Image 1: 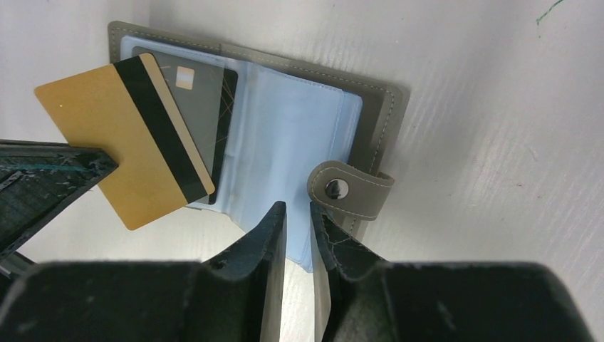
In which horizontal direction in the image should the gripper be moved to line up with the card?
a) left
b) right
a) left

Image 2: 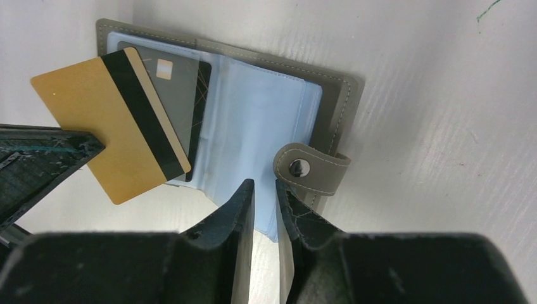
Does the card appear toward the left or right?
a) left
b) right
a) left

